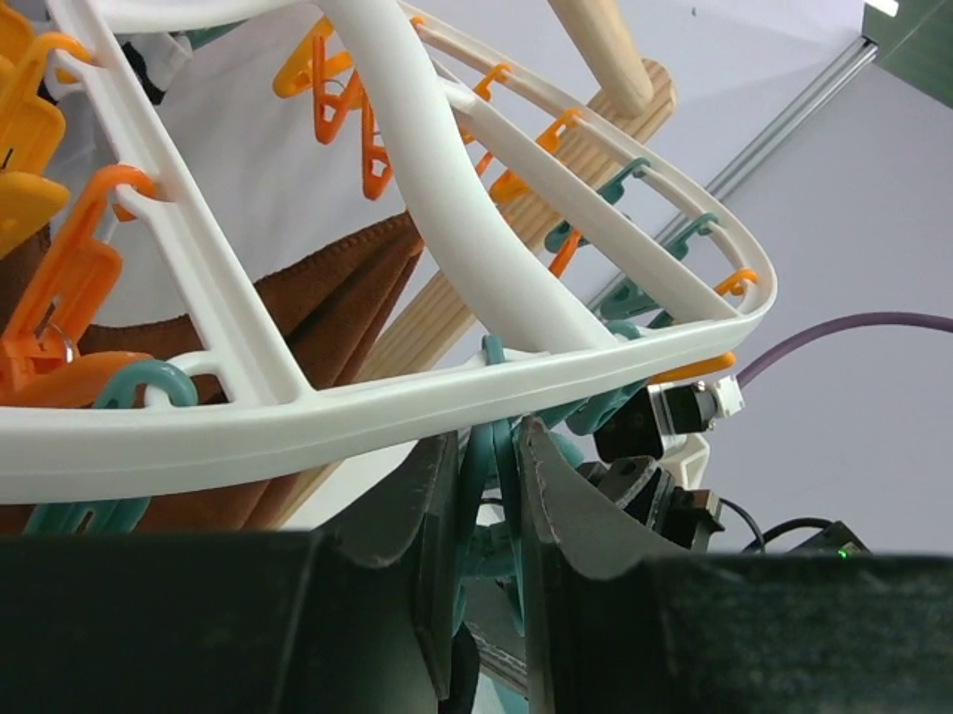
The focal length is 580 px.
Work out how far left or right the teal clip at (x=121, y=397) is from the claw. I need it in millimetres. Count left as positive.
+59
